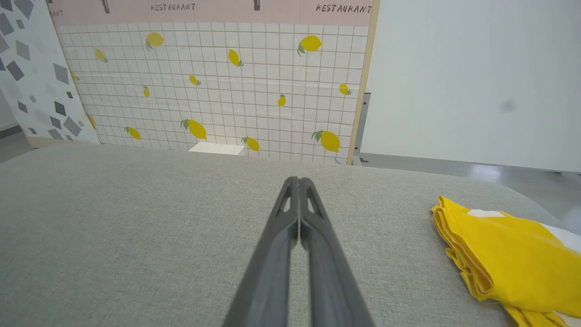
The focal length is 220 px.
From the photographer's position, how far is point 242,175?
1.269 ft

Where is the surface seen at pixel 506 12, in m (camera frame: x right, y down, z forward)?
(0.774, -0.546, 0.775)

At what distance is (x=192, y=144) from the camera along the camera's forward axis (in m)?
1.038

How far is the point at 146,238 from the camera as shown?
0.847ft

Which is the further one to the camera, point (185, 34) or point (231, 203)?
point (185, 34)

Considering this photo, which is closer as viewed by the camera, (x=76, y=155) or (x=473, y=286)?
(x=473, y=286)

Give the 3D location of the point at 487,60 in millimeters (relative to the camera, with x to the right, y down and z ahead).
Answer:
(763, -404, 857)

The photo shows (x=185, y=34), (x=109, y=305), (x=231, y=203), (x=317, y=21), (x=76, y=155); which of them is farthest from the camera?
(x=185, y=34)

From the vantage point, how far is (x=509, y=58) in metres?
0.841

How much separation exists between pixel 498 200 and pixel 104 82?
4.461 ft

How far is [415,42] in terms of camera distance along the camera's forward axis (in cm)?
86.8

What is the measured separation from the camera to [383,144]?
1093mm

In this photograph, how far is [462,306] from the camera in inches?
8.03

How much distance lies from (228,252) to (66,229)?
0.210 meters

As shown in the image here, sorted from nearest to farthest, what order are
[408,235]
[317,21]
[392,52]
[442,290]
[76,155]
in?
[442,290] < [408,235] < [76,155] < [317,21] < [392,52]

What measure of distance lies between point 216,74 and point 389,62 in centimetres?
69.5

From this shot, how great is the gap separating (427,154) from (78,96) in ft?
5.466

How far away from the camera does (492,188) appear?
398 millimetres

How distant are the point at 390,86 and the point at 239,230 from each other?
0.937 meters

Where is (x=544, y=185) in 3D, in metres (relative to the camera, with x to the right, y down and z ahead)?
(1.214, 0.106, 1.044)

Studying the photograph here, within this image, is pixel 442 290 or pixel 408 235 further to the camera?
pixel 408 235

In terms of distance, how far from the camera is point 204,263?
0.767 feet

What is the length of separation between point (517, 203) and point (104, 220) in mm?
616
